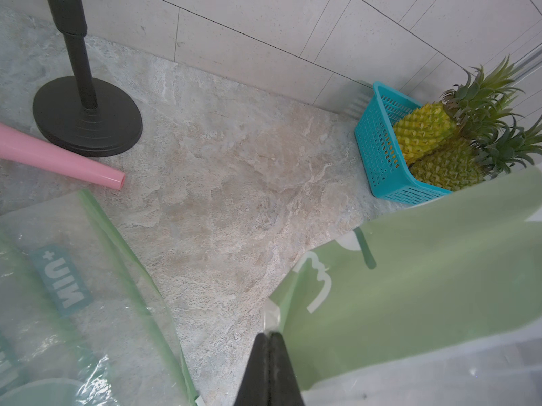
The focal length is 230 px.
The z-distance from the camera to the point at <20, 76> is 287mm.
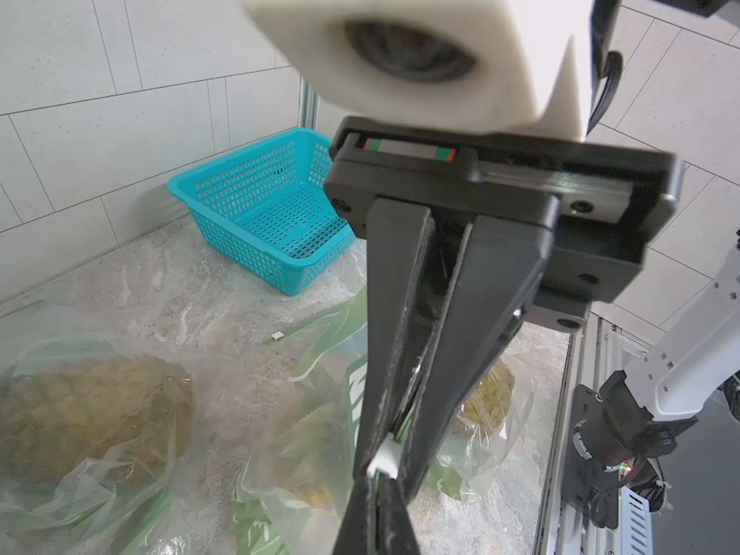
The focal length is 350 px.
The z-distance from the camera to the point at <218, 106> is 617mm.
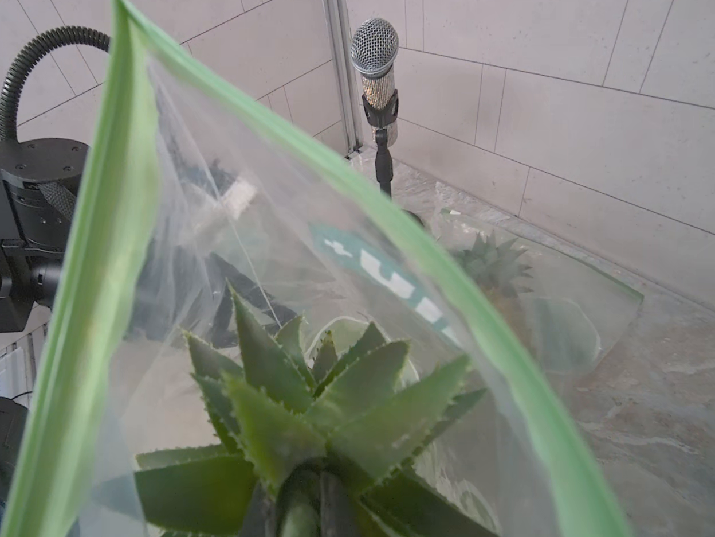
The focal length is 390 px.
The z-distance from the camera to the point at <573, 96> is 522mm.
